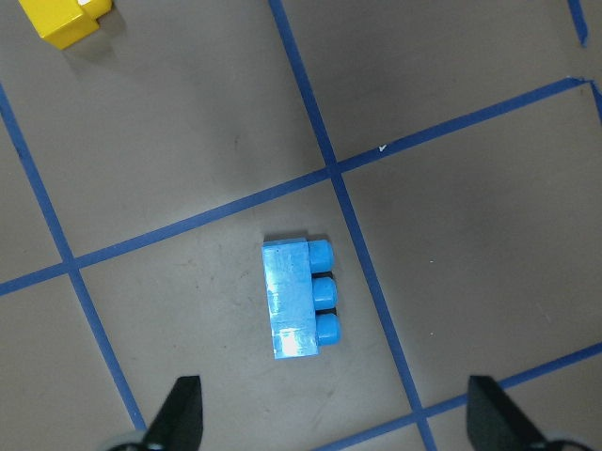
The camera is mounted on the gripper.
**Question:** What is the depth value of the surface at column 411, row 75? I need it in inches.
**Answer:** 14.5 in.

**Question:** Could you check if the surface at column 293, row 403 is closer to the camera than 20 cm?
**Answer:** No.

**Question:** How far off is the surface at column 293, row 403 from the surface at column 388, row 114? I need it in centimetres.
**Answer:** 27.1 cm.

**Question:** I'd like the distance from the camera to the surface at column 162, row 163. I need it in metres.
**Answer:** 0.369 m.

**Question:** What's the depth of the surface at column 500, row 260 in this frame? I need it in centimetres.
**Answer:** 38.9 cm.

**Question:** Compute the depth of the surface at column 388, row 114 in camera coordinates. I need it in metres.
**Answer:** 0.371 m.

